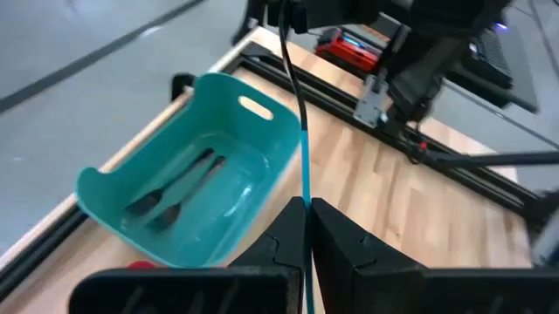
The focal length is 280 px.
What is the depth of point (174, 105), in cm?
52.5
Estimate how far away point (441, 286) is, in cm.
3.5
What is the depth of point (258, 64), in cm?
63.9
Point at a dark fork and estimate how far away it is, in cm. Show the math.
Location: (142, 205)
Edge pixels: (132, 212), (213, 154)
Span in the image = √((213 - 132)² + (212 - 154)²) = 100 px
Actual span ≈ 15.3 cm
Distance from the camera = focal length · actual span / span in the image = 280 · 15.3 / 100 = 42.8 cm
